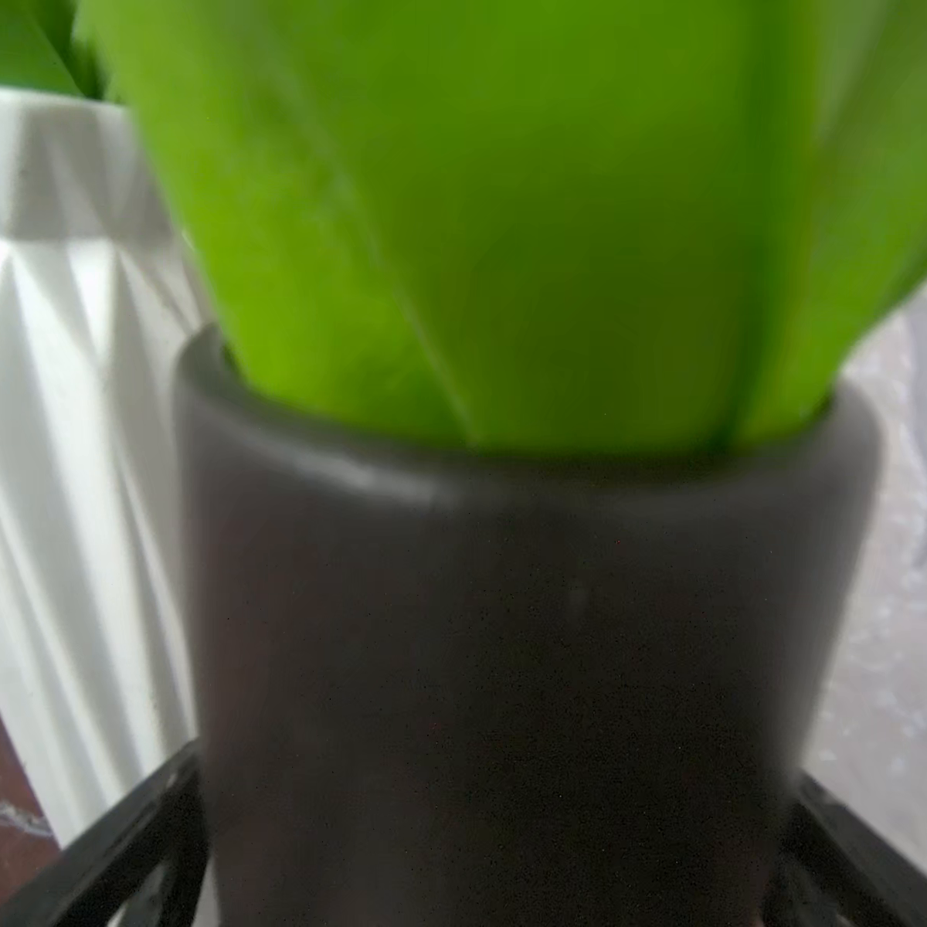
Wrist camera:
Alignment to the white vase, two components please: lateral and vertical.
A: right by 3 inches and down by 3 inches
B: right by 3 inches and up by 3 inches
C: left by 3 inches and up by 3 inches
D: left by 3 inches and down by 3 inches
C

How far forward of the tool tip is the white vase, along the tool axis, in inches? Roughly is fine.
2 inches

